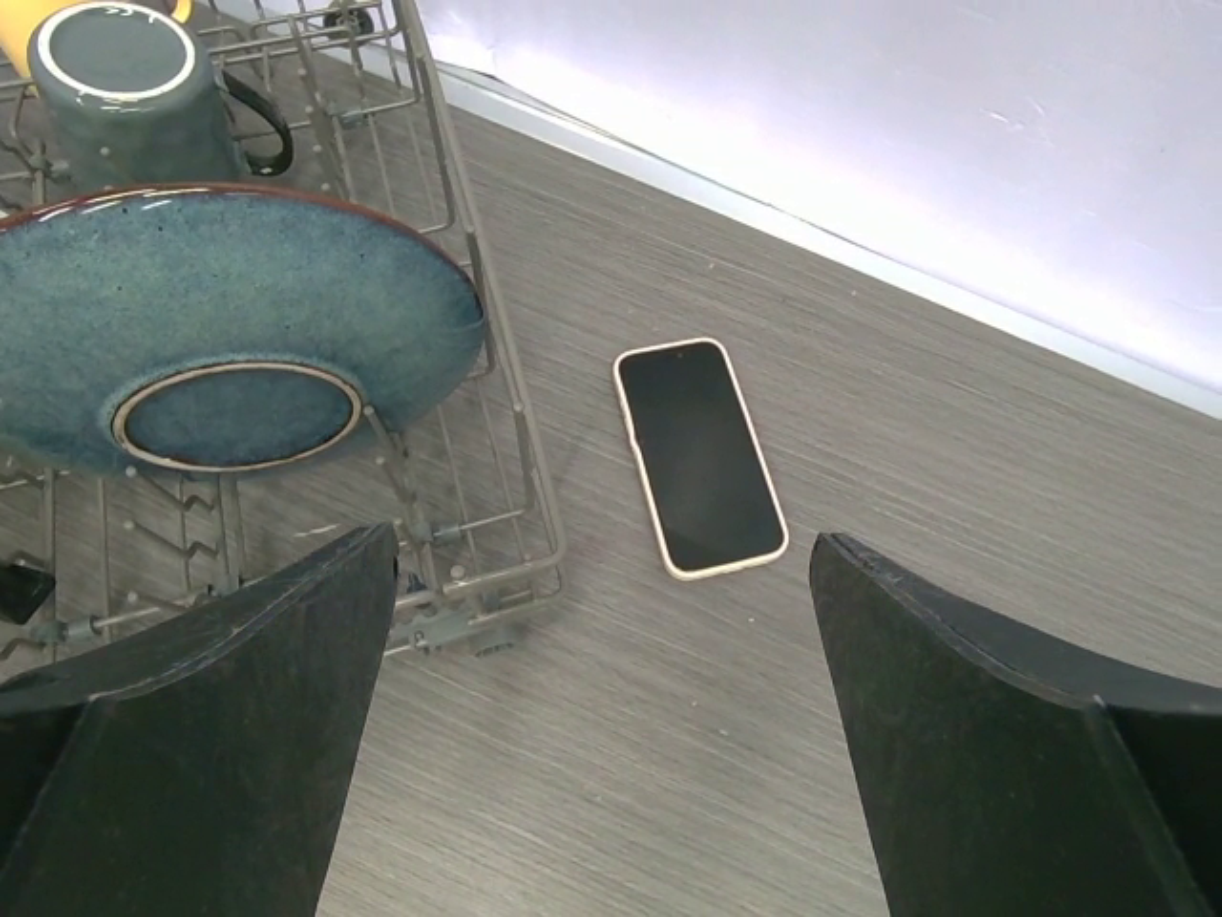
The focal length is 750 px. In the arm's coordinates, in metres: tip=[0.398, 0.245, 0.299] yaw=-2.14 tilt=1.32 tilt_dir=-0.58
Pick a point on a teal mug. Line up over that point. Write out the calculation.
Teal mug: pixel (115, 79)
Spot straight below the gripper: (573, 715)
Gap right in the picture ≈ -0.246 m
Gap up in the picture ≈ 0.286 m
Picture right, in the arm's axes = (cos(yaw), sin(yaw)) = (cos(-2.14), sin(-2.14)) = (-0.539, -0.842)
Picture up, in the arm's axes = (-sin(yaw), cos(yaw)) = (0.842, -0.539)
Move = gap right × picture right + gap up × picture up = -0.246 × (-0.539, -0.842) + 0.286 × (0.842, -0.539) = (0.373, 0.053) m
Goal = tip + move = (0.398, 0.245) + (0.373, 0.053) = (0.771, 0.298) m
Length of the move = √(0.373² + 0.053²) = 0.377 m
Already lined up (within 0.02 m)? 0.377 ≥ 0.02, so no
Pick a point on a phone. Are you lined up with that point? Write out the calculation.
Phone: pixel (701, 457)
Spot straight below the gripper: (573, 715)
Gap right in the picture ≈ 0.074 m
Gap up in the picture ≈ 0.150 m
Picture right, in the arm's axes = (cos(yaw), sin(yaw)) = (cos(-2.14), sin(-2.14)) = (-0.539, -0.842)
Picture up, in the arm's axes = (-sin(yaw), cos(yaw)) = (0.842, -0.539)
Move = gap right × picture right + gap up × picture up = 0.074 × (-0.539, -0.842) + 0.150 × (0.842, -0.539) = (0.086, -0.143) m
Goal = tip + move = (0.398, 0.245) + (0.086, -0.143) = (0.484, 0.102) m
Length of the move = √(0.086² + (-0.143)²) = 0.167 m
Lined up (within 0.02 m)? 0.167 ≥ 0.02, so no
